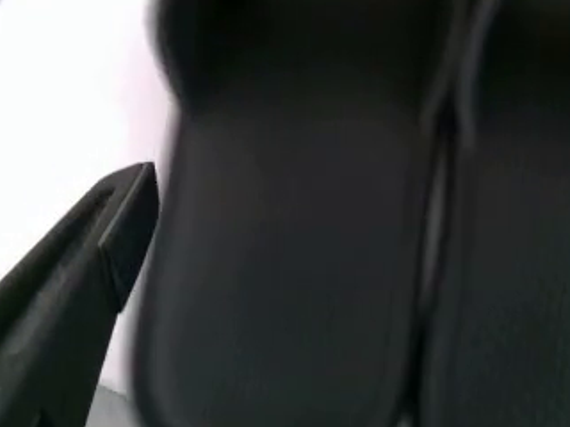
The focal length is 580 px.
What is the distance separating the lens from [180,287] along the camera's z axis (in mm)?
179

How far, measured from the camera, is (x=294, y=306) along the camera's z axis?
0.554 feet

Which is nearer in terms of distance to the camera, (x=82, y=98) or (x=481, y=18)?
(x=481, y=18)

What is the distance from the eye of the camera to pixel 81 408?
9.6 cm

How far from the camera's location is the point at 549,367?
147 mm

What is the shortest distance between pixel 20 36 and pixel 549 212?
0.220 meters

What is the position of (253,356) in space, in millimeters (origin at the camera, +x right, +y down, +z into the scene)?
(-8, 40, 164)

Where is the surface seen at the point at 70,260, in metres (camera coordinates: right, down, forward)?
(-0.035, 0.008, 0.100)

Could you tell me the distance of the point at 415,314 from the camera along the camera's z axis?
0.164 metres

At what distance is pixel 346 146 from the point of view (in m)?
0.188

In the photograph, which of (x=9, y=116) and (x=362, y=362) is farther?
(x=9, y=116)

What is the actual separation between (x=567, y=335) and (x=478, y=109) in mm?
76

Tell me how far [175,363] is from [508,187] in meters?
0.112

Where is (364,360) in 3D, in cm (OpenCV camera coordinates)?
(2.2, 4.0, 15.9)

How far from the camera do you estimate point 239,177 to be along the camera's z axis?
19.0cm

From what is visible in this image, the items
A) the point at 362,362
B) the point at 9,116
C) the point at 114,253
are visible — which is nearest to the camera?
the point at 114,253

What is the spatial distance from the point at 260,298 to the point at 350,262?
28 mm

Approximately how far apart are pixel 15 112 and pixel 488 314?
0.616 ft

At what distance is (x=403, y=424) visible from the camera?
157mm

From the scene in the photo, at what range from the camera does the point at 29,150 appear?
222 millimetres

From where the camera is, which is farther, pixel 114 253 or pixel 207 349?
pixel 207 349

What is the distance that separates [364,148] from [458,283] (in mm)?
53

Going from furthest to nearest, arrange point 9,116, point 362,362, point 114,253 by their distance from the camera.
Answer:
point 9,116 → point 362,362 → point 114,253
